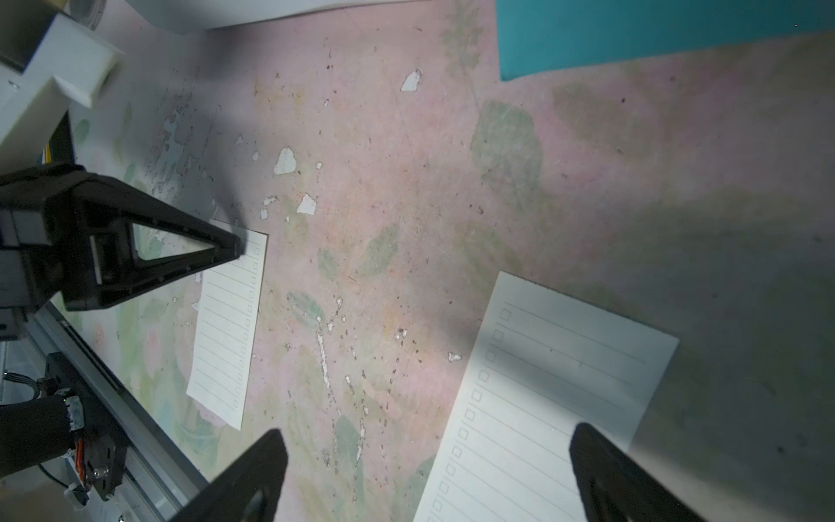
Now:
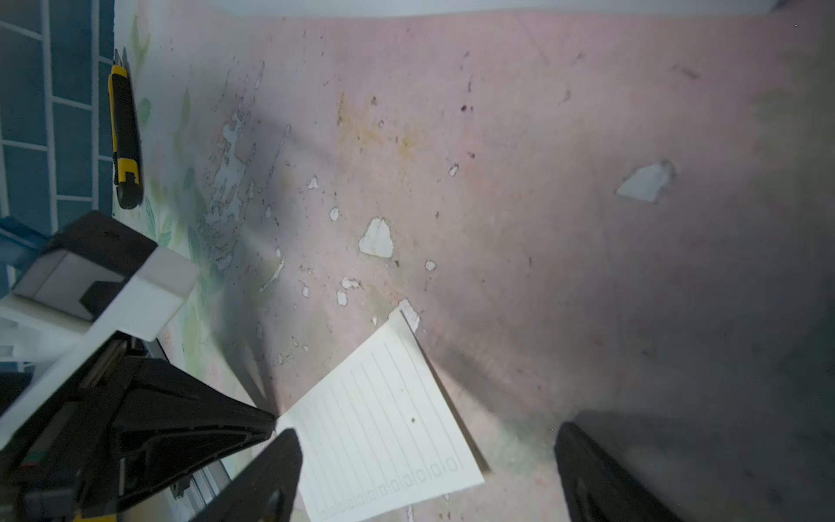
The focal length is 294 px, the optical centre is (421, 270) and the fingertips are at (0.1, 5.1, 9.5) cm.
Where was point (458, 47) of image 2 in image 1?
[321, 35]
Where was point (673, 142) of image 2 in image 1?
[418, 60]
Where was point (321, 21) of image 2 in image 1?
[241, 33]
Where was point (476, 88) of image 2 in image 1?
[333, 55]
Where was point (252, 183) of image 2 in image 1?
[190, 156]
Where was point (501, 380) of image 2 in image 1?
[364, 217]
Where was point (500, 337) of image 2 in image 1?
[361, 191]
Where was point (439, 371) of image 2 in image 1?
[330, 231]
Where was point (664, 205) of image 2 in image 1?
[419, 90]
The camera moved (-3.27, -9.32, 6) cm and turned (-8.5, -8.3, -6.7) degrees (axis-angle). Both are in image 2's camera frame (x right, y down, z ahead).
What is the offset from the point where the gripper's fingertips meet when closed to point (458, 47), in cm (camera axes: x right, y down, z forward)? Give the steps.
In image 1: (321, 35)
Lens distortion: small, but non-square pixels can throw off triangulation
Estimated depth ≈ 10.8 cm
Right of the camera ≈ 1.3 cm
Down from the camera ≈ -7.7 cm
Offset = (right, down, depth) - fingertips = (1.3, -7.7, 10.8) - (0.1, 5.1, 9.5) = (1.2, -12.8, 1.3) cm
If I closed now, would that point be between the fingertips? no
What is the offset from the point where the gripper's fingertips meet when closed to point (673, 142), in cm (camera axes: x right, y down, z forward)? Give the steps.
In image 1: (418, 60)
Lens distortion: small
Without the rotation = (418, 60) rotated by (8.5, 8.3, 6.7) degrees = (494, -15)
Disparity in x = 494 - 673 = -179 px
Pixels from centre = 494 - 421 = 73 px
Depth = (focal length · move right - pixels from centre · move ahead) / disparity = (294 · (-3.27) - 73 · 6) / (-179) = (-961.38 - 438) / (-179) = -1399.38 / (-179) = 7.8 cm
Right of the camera ≈ 6.7 cm
Down from the camera ≈ -3.2 cm
Offset = (right, down, depth) - fingertips = (6.7, -3.2, 7.8) - (0.1, 5.1, 9.5) = (6.6, -8.3, -1.7) cm
If I closed now, would that point be between the fingertips? no
